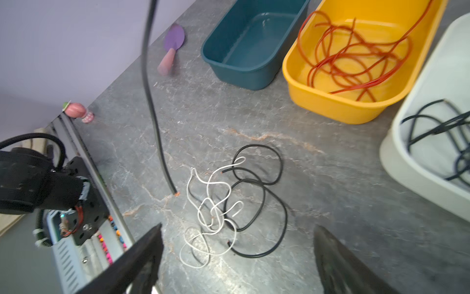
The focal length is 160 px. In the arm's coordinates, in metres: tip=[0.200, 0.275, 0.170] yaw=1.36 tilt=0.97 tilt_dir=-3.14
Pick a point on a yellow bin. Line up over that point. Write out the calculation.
Yellow bin: pixel (384, 18)
Going straight down, the gripper lands at: (269, 232)
Error right in the picture ≈ 0.244 m
Error up in the picture ≈ 0.328 m
Picture right, in the arm's axes = (cos(yaw), sin(yaw)) = (cos(1.36), sin(1.36)) = (0.209, 0.978)
Picture up, in the arm's axes = (-sin(yaw), cos(yaw)) = (-0.978, 0.209)
Move = error right · picture right + error up · picture up = 0.244 · (0.209, 0.978) + 0.328 · (-0.978, 0.209) = (-0.270, 0.307) m
Goal = tip + move = (0.200, 0.275) + (-0.270, 0.307) = (-0.070, 0.582) m
Length of the move = √((-0.270)² + 0.307²) = 0.409 m
Lined up to begin with (within 0.02 m)? 0.409 ≥ 0.02, so no
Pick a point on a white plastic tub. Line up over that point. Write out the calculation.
White plastic tub: pixel (420, 170)
Going straight down, the gripper lands at: (269, 232)
Error right in the picture ≈ 0.158 m
Error up in the picture ≈ 0.049 m
Picture right, in the arm's axes = (cos(yaw), sin(yaw)) = (cos(1.36), sin(1.36)) = (0.209, 0.978)
Picture up, in the arm's axes = (-sin(yaw), cos(yaw)) = (-0.978, 0.209)
Move = error right · picture right + error up · picture up = 0.158 · (0.209, 0.978) + 0.049 · (-0.978, 0.209) = (-0.015, 0.165) m
Goal = tip + move = (0.200, 0.275) + (-0.015, 0.165) = (0.185, 0.440) m
Length of the move = √((-0.015)² + 0.165²) = 0.166 m
Lined up to begin with (within 0.02 m)? 0.166 ≥ 0.02, so no
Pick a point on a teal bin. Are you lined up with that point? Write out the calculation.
Teal bin: pixel (245, 48)
Going straight down, the gripper lands at: (269, 232)
Error right in the picture ≈ -0.022 m
Error up in the picture ≈ 0.370 m
Picture right, in the arm's axes = (cos(yaw), sin(yaw)) = (cos(1.36), sin(1.36)) = (0.209, 0.978)
Picture up, in the arm's axes = (-sin(yaw), cos(yaw)) = (-0.978, 0.209)
Move = error right · picture right + error up · picture up = -0.022 · (0.209, 0.978) + 0.370 · (-0.978, 0.209) = (-0.366, 0.056) m
Goal = tip + move = (0.200, 0.275) + (-0.366, 0.056) = (-0.166, 0.331) m
Length of the move = √((-0.366)² + 0.056²) = 0.370 m
Lined up (within 0.02 m)? 0.370 ≥ 0.02, so no
